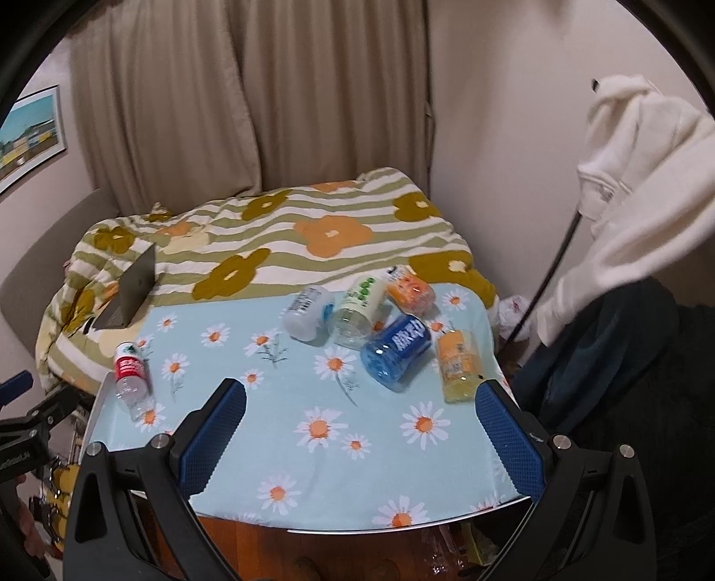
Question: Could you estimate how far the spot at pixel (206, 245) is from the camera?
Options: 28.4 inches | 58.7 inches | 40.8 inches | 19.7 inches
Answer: 40.8 inches

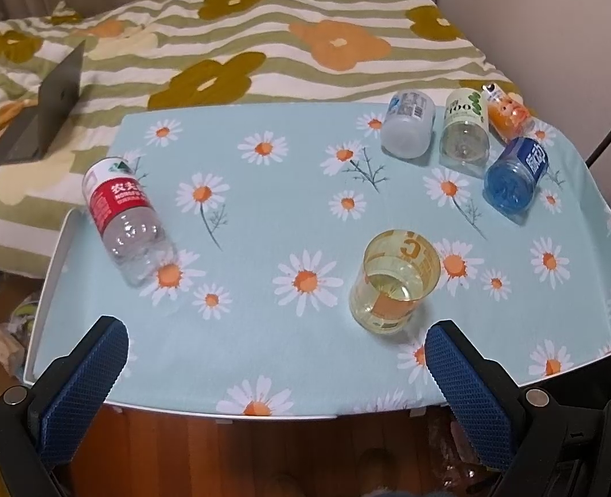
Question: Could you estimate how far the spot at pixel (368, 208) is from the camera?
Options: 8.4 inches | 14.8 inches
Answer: 14.8 inches

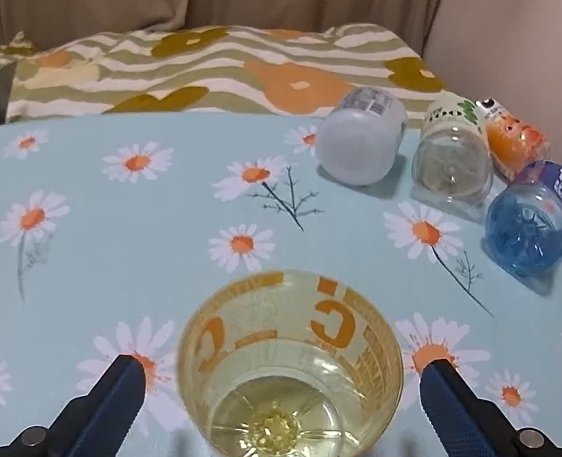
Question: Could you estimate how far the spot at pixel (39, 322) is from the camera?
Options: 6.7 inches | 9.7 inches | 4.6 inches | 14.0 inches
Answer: 6.7 inches

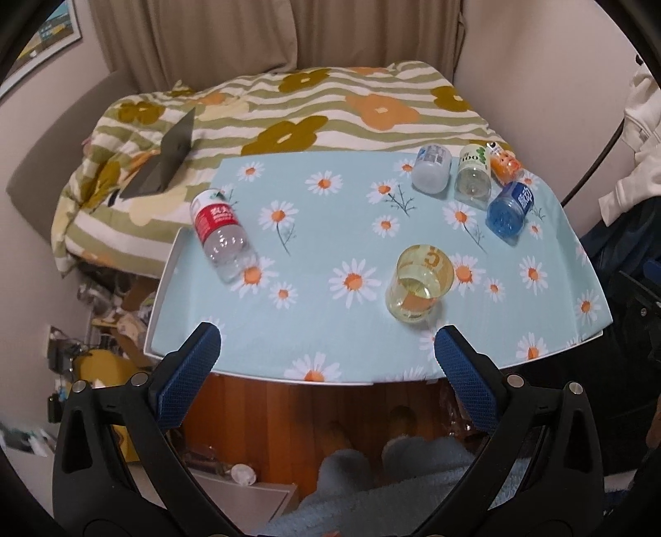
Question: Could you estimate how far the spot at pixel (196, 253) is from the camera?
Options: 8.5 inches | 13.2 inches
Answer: 13.2 inches

